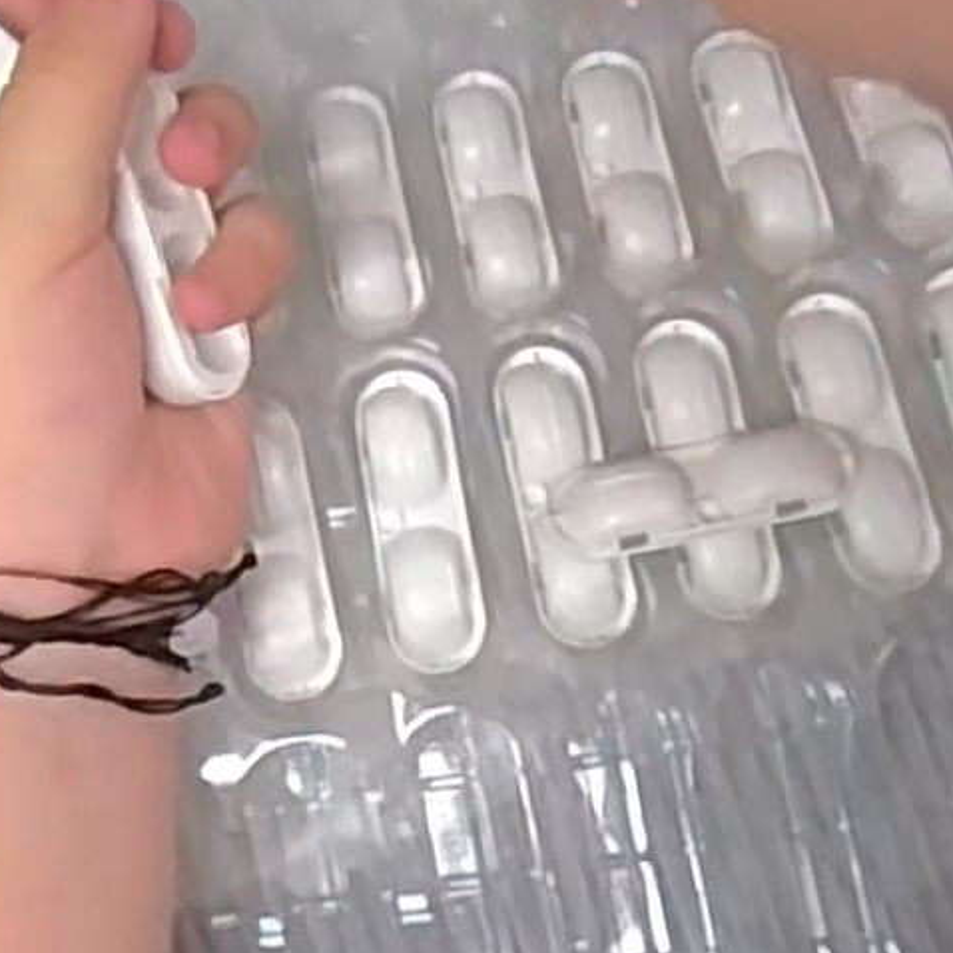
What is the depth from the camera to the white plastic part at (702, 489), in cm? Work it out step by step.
Opposite edges: (552, 524), (855, 458)
Actual size across the line of sight ~ 6.4 cm
Size in pixels = sqrt((855 - 552)**2 + (524 - 458)**2) = 310 px
Focal length ~ 1540 px
Distance = focal length * actual size / size in pixels = 1540 * 6.4 / 310 = 31.8 cm
